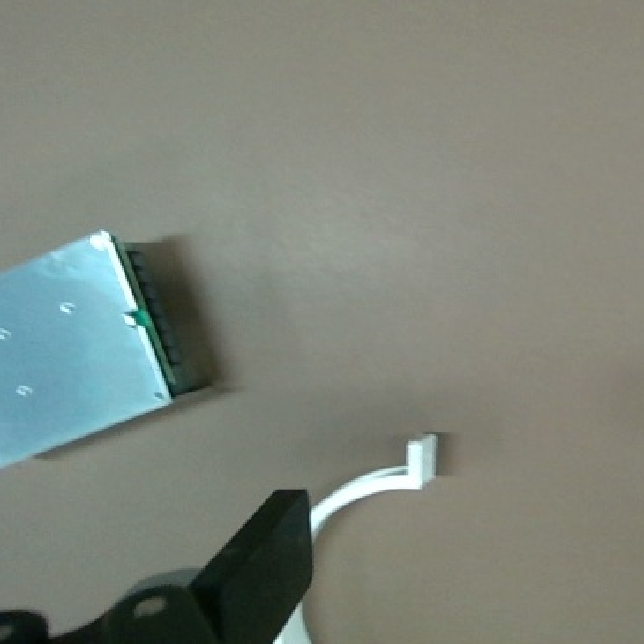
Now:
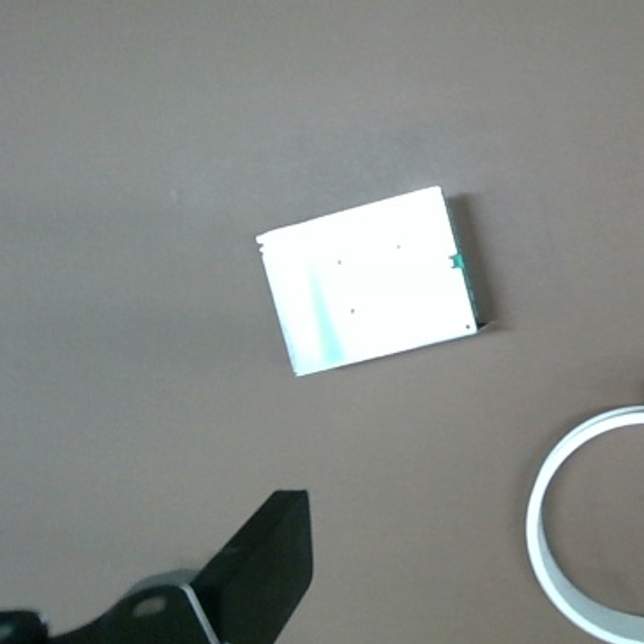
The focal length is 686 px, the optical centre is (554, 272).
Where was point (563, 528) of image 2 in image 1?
[328, 625]
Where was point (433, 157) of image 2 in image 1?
[124, 197]
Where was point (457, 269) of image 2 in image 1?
[140, 327]
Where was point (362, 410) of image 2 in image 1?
[81, 506]
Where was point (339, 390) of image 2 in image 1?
[52, 486]
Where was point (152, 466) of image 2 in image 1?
out of view
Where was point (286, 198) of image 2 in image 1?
out of view
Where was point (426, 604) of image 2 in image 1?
out of view
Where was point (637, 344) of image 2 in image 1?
[385, 392]
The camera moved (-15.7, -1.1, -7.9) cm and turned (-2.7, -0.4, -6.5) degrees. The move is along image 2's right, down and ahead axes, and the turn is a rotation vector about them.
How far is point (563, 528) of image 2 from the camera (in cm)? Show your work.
Match in image 1: (328, 625)
Lens distortion: small
Without the rotation = (328, 625) rotated by (2.7, 0.4, 6.5) degrees = (302, 558)
Shift in x = 302 - 563 = -261 px
Pixels from centre = 302 - 554 = -252 px
Depth = (focal length * move right - pixels from centre * move ahead) / shift = (686 * (-15.7) - (-252) * (-7.9)) / (-261) = (-10770.2 - 1990.8) / (-261) = -12761 / (-261) = 48.9 cm
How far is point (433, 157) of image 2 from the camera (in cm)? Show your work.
Match in image 1: (124, 197)
Lens distortion: small
Without the rotation = (124, 197) rotated by (2.7, 0.4, 6.5) degrees = (140, 116)
Shift in x = 140 - 433 = -293 px
Pixels from centre = 140 - 554 = -414 px
Depth = (focal length * move right - pixels from centre * move ahead) / shift = (686 * (-15.7) - (-414) * (-7.9)) / (-293) = (-10770.2 - 3270.6) / (-293) = -14040.8 / (-293) = 47.9 cm
